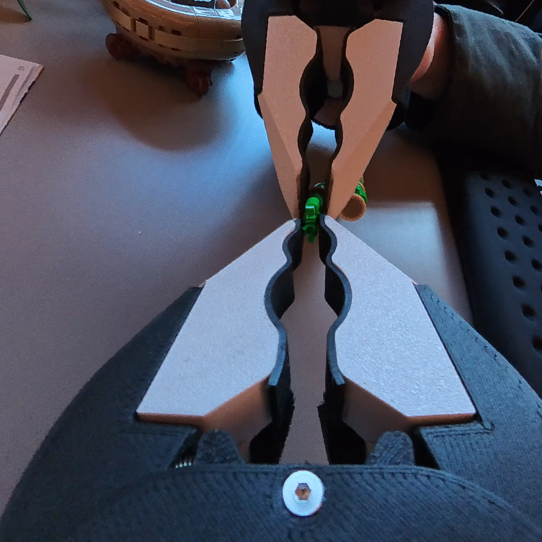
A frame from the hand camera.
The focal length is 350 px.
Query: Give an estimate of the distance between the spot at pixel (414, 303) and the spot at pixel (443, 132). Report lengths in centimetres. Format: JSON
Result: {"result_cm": 26.1}
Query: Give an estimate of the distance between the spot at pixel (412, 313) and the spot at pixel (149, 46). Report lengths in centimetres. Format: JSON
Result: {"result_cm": 23.0}
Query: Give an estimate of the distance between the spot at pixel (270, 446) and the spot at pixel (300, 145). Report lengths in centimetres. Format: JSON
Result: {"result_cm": 13.3}
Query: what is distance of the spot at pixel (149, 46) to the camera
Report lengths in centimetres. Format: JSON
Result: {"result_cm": 21.9}
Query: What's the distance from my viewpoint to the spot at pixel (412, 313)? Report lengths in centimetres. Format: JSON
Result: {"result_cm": 8.3}
